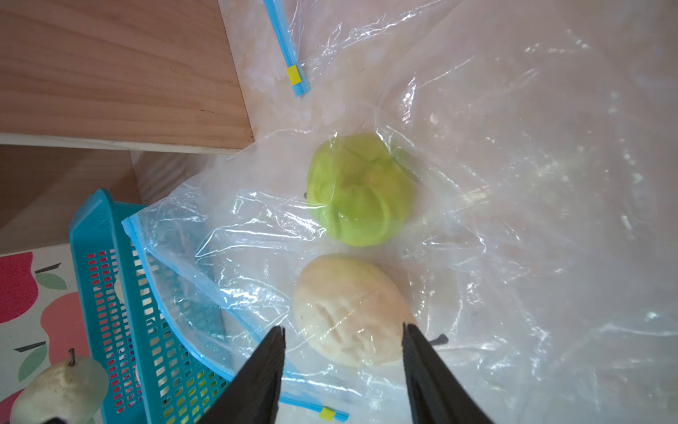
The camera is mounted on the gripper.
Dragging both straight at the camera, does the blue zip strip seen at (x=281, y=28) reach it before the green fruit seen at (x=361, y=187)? no
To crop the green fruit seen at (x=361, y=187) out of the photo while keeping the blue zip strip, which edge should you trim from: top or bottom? bottom
